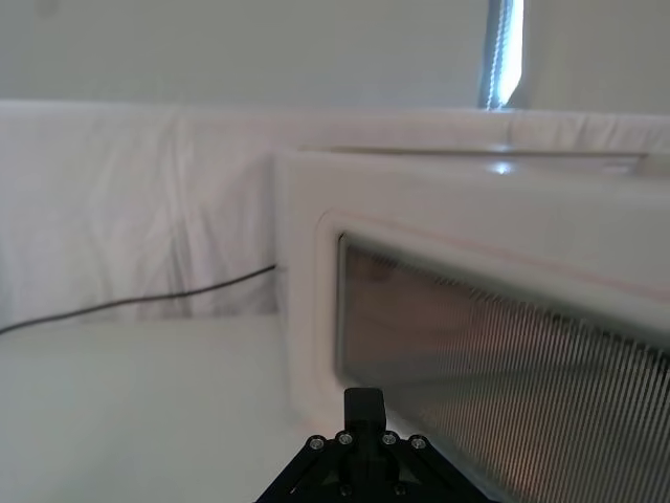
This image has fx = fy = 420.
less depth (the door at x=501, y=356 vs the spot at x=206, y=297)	the door at x=501, y=356
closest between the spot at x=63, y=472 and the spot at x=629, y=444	the spot at x=629, y=444
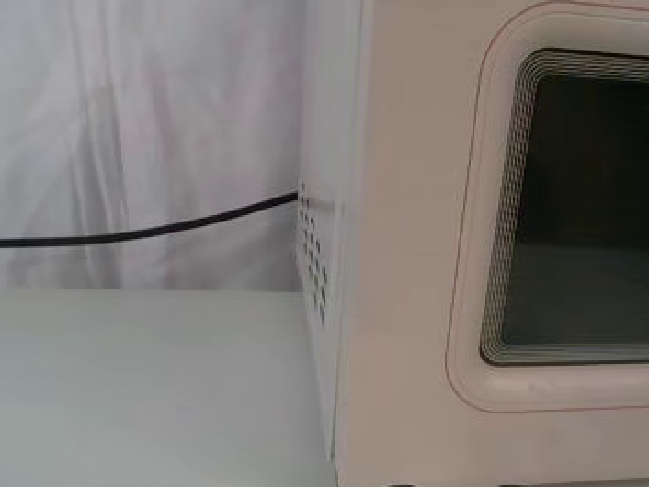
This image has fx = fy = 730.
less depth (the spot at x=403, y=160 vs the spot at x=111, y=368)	the spot at x=403, y=160
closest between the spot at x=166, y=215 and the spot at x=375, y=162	the spot at x=375, y=162
